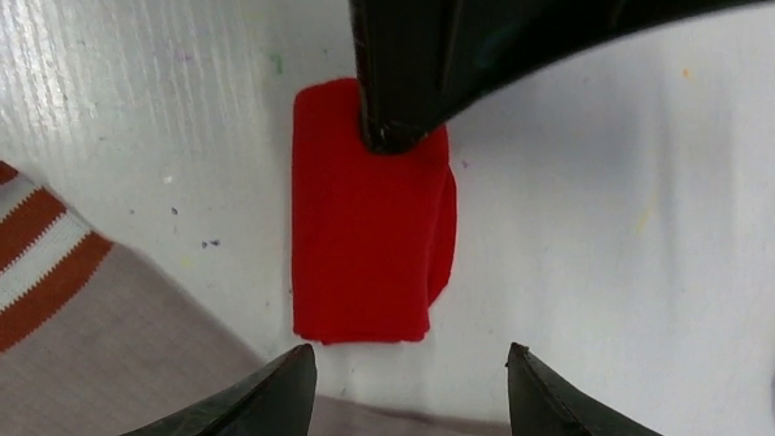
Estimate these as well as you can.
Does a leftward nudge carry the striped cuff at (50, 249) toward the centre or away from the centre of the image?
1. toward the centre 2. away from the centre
2.

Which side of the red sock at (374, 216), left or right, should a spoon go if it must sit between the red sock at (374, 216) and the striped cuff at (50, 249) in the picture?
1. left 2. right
1.

